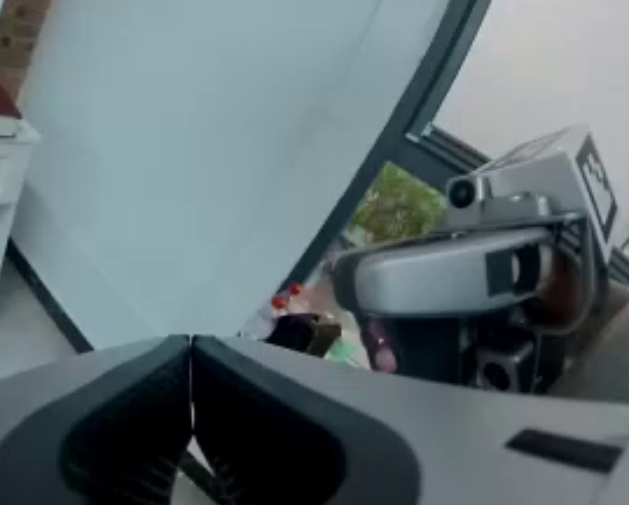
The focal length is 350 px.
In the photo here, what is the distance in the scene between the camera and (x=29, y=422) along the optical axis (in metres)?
0.05

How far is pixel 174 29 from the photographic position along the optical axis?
28.00 inches

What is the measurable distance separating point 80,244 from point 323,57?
2.944 feet

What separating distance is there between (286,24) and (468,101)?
550 millimetres

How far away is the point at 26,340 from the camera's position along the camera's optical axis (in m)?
0.91

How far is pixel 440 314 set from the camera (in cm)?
15.4

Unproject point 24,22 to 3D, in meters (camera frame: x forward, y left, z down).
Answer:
(0.732, 0.926, -0.752)

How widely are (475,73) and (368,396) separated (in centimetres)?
105.1

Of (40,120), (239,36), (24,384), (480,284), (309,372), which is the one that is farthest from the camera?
(40,120)

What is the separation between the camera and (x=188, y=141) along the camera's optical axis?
30.72 inches

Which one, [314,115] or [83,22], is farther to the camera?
[83,22]

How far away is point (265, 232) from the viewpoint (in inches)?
31.37

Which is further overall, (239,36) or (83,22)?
(83,22)

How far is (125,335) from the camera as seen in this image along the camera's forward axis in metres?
0.98

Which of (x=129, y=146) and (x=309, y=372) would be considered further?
(x=129, y=146)

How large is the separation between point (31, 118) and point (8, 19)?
36.5 cm

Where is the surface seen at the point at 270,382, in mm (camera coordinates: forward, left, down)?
(87, 9, 31)

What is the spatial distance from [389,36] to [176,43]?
0.50 meters

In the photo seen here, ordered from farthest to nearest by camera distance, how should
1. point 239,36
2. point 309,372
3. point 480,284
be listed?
1. point 239,36
2. point 480,284
3. point 309,372

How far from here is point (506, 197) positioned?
216mm

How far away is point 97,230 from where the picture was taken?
0.92 metres

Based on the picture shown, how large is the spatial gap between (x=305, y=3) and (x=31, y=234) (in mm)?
1189

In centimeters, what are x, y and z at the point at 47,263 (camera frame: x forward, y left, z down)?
(101.5, 90.8, 8.2)
